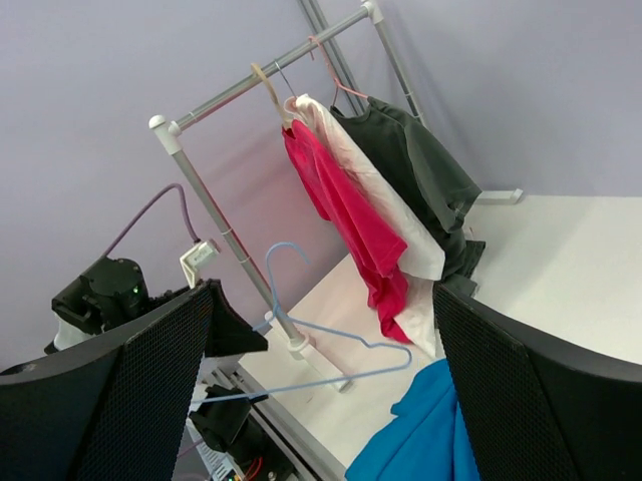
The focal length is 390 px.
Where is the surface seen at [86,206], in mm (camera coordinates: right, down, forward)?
(-475, -76, 776)

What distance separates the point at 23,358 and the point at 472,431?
2.966ft

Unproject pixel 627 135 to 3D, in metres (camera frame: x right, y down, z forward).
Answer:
(0.516, -0.186, 0.663)

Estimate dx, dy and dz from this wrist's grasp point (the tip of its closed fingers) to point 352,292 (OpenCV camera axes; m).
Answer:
(0.067, 0.093, 0.786)

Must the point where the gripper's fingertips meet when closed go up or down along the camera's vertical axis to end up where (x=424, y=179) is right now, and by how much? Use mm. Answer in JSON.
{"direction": "up", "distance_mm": 123}

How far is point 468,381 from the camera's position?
0.116 meters

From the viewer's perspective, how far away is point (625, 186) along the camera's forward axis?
0.720 metres

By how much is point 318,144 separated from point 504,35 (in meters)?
0.421

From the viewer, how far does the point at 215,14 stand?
2.836ft

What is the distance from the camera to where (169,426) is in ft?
0.359

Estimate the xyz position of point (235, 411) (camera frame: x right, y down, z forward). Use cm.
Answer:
(-14.5, 26.8, 63.0)

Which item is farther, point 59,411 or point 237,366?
point 237,366

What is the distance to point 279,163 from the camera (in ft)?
3.245

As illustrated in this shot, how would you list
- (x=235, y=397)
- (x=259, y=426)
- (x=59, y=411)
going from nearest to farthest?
(x=59, y=411), (x=235, y=397), (x=259, y=426)

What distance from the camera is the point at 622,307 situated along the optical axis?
567 millimetres

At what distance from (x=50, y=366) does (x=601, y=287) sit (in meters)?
0.723

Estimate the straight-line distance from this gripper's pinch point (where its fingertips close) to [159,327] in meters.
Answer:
0.061

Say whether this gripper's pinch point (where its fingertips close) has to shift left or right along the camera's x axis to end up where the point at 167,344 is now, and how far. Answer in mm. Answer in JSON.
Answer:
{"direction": "left", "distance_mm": 42}

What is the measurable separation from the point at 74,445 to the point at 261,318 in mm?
964

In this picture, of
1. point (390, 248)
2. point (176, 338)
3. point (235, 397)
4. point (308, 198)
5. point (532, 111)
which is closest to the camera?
point (176, 338)

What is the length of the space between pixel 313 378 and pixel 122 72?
28.35 inches

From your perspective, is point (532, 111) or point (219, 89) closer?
point (532, 111)

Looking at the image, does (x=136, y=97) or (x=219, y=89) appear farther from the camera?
(x=219, y=89)

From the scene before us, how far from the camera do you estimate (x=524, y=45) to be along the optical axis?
68.4cm

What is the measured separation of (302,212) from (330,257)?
155mm

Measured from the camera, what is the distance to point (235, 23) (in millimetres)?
890

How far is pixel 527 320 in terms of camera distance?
2.073 ft
